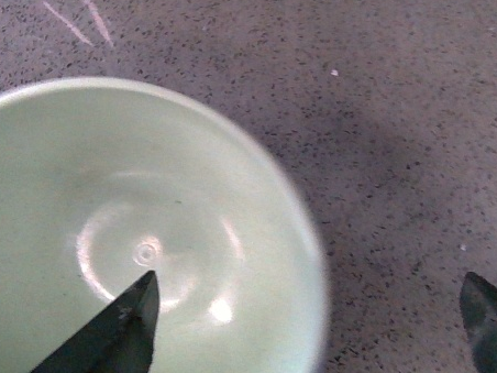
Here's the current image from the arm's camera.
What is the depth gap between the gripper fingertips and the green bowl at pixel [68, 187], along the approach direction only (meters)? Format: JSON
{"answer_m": 0.068}
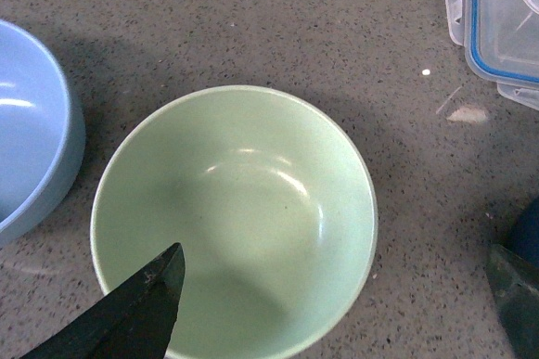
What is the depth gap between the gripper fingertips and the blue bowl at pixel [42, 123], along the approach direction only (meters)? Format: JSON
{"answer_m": 0.144}
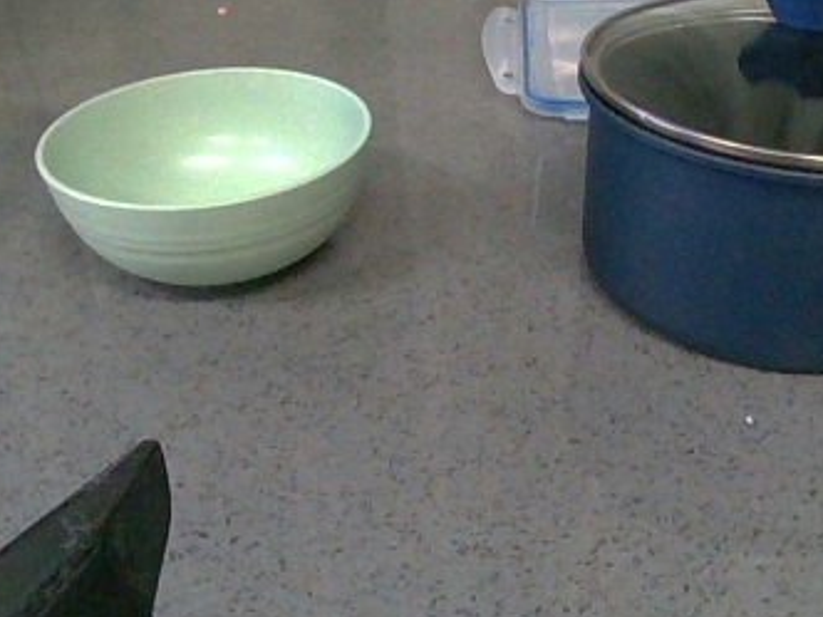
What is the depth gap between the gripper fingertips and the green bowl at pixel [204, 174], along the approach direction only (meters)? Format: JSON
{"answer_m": 0.348}
